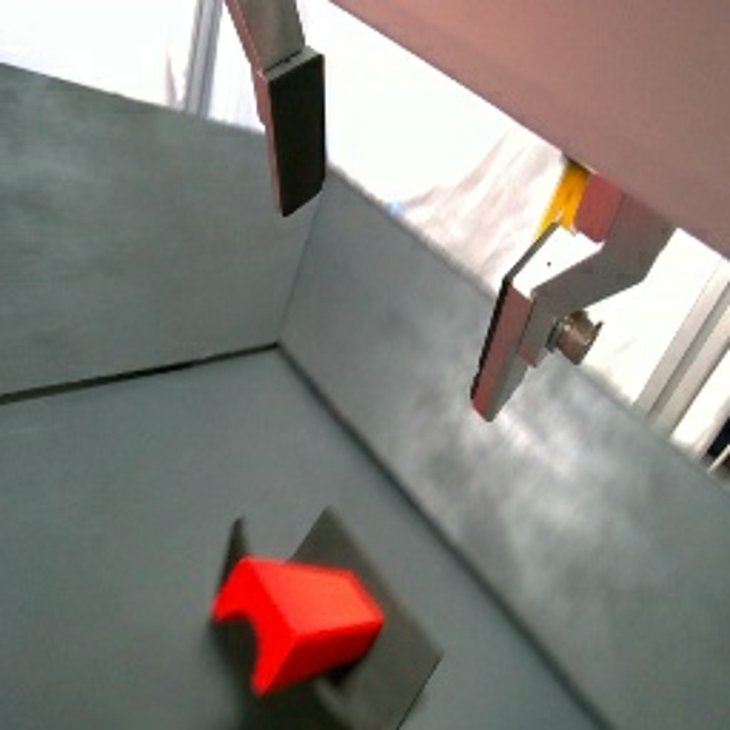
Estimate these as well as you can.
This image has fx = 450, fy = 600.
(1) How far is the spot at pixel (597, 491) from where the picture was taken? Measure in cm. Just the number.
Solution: 42.7
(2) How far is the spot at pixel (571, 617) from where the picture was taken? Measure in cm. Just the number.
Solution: 39.4
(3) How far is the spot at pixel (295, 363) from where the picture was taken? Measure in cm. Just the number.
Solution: 55.7
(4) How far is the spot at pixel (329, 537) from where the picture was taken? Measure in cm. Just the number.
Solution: 35.2
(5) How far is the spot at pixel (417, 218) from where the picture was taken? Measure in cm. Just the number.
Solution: 65.5
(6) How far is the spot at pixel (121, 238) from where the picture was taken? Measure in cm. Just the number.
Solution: 42.4
